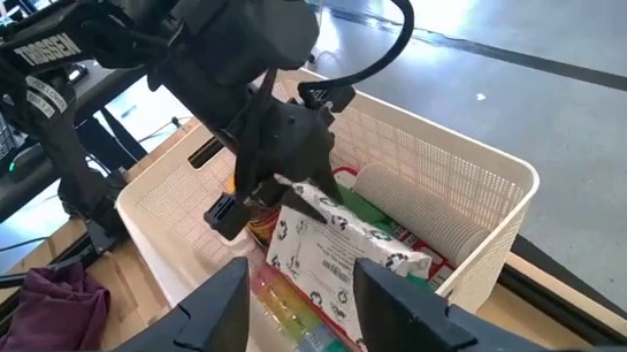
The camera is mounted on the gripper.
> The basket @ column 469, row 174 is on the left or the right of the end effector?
right
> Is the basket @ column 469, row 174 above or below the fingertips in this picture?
above
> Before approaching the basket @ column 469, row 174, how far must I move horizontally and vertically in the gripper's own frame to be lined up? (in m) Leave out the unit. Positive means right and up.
[0.176, -0.043]
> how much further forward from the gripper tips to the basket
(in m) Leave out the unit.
0.250
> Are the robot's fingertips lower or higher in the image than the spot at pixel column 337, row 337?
higher
